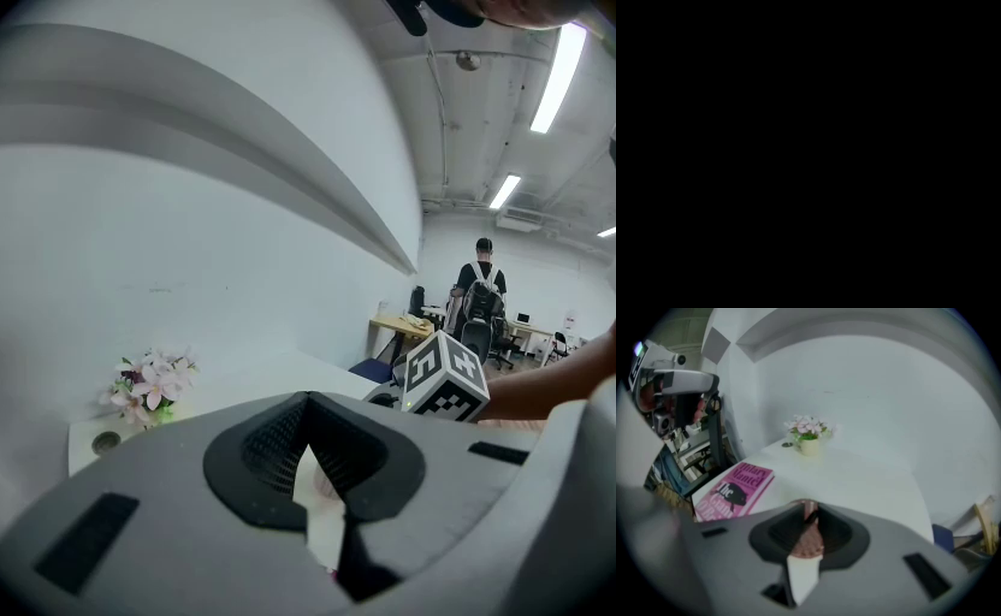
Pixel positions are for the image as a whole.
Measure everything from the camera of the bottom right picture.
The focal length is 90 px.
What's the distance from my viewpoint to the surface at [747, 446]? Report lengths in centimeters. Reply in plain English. In this image, the depth of the surface at [747, 446] is roughly 66.2 cm.
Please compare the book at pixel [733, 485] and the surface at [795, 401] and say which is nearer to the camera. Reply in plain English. Between the book at pixel [733, 485] and the surface at [795, 401], the one that comes first in depth is the book at pixel [733, 485].
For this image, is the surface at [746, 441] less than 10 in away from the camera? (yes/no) no
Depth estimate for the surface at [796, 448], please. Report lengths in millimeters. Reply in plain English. Along the camera's viewing axis, the surface at [796, 448] is 487 mm out.
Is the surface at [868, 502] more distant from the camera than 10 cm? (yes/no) yes
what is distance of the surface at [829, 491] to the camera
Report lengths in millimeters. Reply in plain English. The distance between the lens and the surface at [829, 491] is 271 mm.
